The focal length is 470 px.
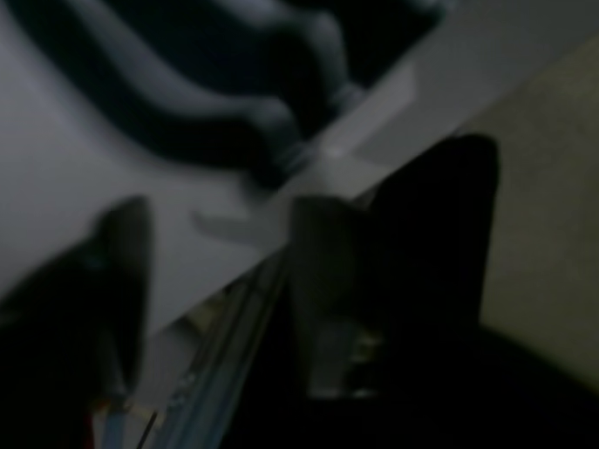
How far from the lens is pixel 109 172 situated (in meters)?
0.187

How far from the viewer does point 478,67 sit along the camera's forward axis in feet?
0.377

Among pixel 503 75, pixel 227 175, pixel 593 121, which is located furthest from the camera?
pixel 593 121

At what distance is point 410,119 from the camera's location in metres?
0.130

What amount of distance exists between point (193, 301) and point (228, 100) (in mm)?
143

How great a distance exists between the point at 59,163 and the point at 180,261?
0.234 feet

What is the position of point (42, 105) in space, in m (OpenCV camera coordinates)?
(-0.097, -0.045, 0.168)

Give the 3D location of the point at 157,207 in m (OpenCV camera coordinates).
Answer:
(-0.061, -0.007, 0.196)

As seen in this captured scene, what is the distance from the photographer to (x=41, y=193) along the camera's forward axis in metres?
0.218

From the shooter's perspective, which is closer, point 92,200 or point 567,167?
point 92,200

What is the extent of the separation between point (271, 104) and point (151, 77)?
3.9 cm

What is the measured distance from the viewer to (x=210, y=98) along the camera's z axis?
0.469 ft

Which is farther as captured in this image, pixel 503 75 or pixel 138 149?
pixel 138 149

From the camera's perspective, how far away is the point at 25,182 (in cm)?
21.6

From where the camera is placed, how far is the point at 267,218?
17.9cm

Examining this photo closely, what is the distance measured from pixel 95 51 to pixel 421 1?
0.095m

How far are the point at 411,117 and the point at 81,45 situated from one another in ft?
0.330

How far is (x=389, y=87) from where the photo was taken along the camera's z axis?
124mm

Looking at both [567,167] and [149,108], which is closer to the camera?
[149,108]

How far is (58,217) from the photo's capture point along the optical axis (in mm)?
231

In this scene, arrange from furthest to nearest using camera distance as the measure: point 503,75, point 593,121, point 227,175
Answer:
point 593,121 > point 227,175 > point 503,75

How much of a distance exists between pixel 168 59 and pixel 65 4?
0.033m

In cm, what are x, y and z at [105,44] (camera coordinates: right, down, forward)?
(-5.9, -5.4, 13.9)
